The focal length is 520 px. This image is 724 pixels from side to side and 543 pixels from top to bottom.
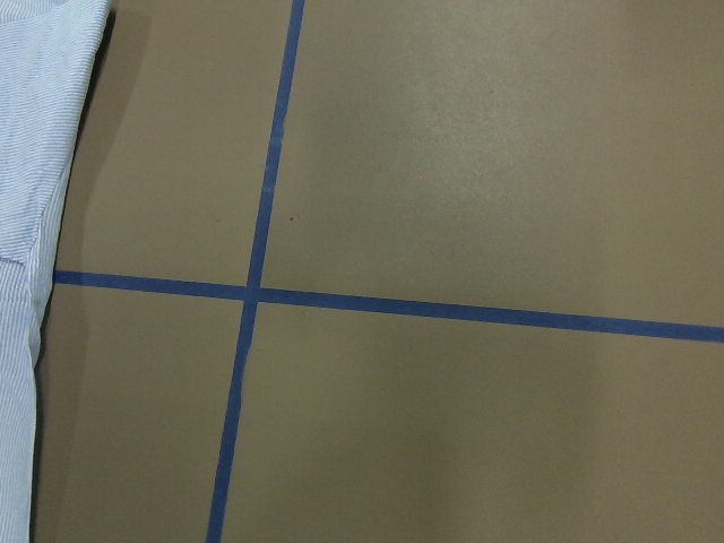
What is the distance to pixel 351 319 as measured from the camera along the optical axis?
1.183 feet

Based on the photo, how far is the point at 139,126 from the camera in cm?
40.8

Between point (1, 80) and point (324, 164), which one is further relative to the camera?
point (1, 80)

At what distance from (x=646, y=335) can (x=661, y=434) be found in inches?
2.46

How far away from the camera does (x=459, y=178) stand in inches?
14.78

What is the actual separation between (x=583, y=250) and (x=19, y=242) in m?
0.400

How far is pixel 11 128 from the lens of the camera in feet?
1.363

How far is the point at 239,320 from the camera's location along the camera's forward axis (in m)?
0.367

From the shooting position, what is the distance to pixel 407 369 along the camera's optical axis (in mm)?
350

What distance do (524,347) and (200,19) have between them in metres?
0.357

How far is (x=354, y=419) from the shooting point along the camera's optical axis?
1.138 ft

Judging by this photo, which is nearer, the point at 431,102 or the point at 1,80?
the point at 431,102

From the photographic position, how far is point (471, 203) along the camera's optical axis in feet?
1.217

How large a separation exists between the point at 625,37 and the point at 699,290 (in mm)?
193

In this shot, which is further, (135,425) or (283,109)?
(283,109)

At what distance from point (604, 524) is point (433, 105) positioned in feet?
0.993

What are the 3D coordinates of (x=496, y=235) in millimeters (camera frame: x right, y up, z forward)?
(92, 24, 364)

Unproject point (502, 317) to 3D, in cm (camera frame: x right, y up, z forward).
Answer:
(9.4, -3.2, 35.2)

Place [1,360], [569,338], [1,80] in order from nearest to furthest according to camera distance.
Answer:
[569,338]
[1,360]
[1,80]

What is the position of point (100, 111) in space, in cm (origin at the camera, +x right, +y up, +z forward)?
(-20.9, 12.6, 41.4)

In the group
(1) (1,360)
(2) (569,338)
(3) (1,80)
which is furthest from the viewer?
(3) (1,80)

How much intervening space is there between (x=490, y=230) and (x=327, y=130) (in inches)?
5.56

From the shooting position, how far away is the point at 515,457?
33.3cm
